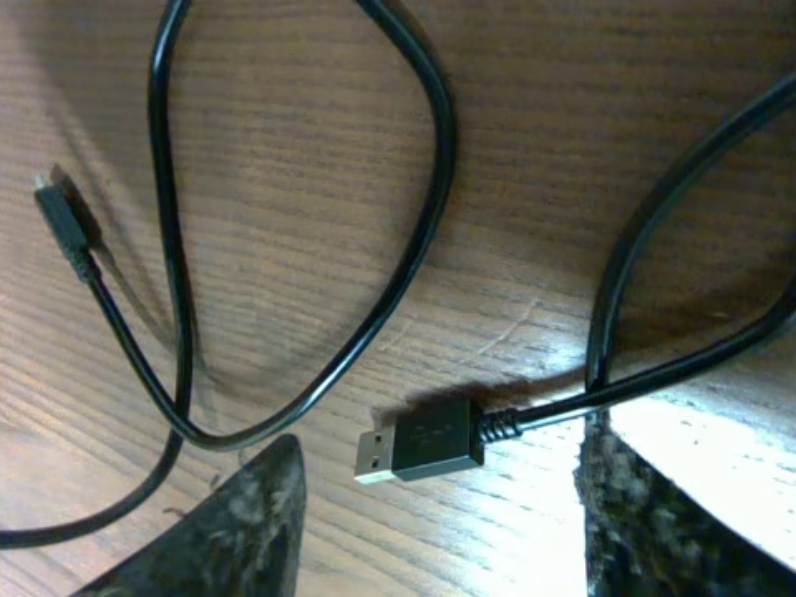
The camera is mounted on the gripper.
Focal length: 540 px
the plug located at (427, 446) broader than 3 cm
No.
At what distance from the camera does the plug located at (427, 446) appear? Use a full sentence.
The depth at the plug located at (427, 446) is 12.5 cm.
